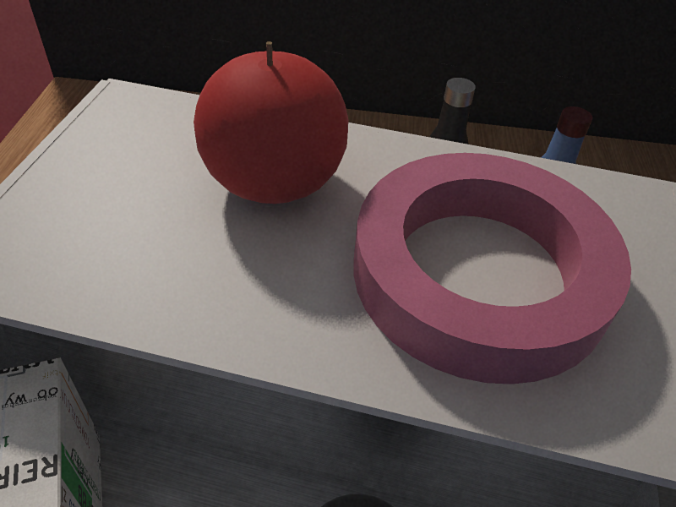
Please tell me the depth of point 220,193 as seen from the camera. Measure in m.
approx. 0.309 m

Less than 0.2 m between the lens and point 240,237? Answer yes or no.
no

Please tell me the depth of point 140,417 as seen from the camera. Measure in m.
approx. 0.336 m

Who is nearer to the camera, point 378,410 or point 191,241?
point 378,410

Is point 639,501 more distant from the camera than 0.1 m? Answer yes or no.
yes

